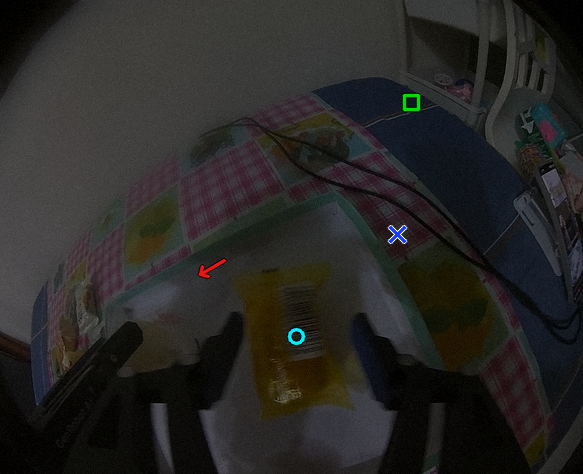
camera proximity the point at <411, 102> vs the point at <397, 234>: the point at <397, 234>
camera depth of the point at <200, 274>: 20.9 centimeters
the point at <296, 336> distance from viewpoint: 12.3 centimeters
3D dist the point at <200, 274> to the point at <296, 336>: 13.1 centimeters
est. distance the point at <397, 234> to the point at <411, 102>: 28.6 centimeters
